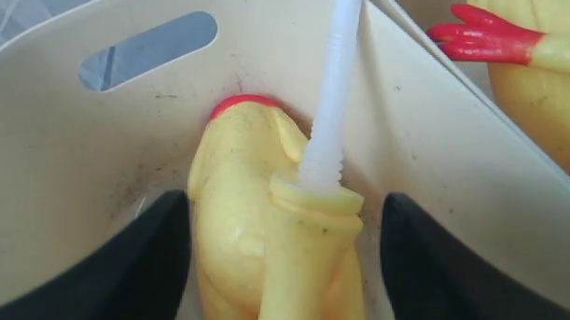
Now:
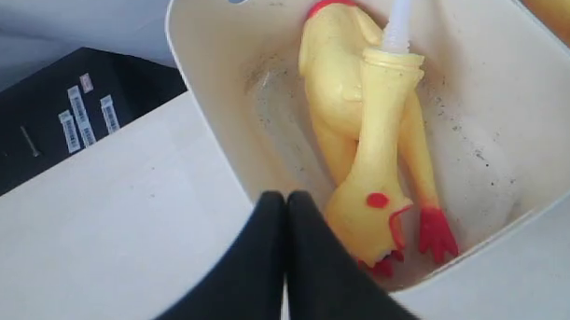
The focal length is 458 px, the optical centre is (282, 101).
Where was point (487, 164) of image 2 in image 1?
out of view
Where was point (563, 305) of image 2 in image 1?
out of view
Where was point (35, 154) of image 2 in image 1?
out of view
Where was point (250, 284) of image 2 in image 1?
on the gripper
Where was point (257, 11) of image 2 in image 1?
[134, 104]
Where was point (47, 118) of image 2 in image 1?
out of view
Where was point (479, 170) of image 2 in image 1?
out of view
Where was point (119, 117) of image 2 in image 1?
out of view
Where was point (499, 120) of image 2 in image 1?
hidden
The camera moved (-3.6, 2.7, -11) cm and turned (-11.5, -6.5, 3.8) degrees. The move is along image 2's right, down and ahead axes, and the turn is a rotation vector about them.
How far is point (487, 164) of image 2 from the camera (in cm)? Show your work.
Same point in image 1: out of view, so can't triangulate
Estimated depth ~ 35.4 cm
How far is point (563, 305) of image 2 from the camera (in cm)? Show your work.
Same point in image 1: out of view, so can't triangulate
Estimated depth ~ 31.1 cm
